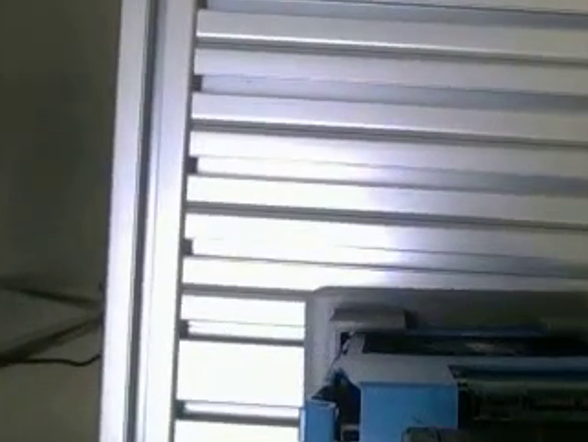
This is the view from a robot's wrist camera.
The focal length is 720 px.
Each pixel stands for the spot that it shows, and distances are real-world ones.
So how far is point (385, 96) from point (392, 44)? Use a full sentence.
Point (385, 96) and point (392, 44) are 2.5 cm apart.
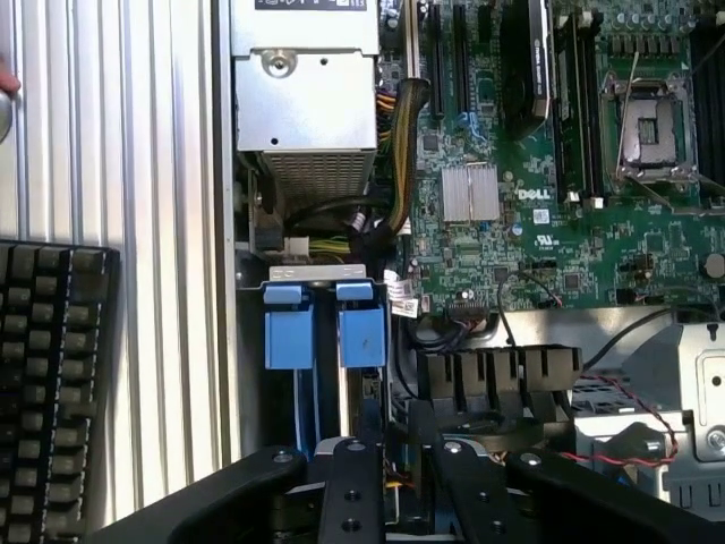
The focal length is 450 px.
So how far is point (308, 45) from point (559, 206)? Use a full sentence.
Point (308, 45) and point (559, 206) are 24.8 cm apart.
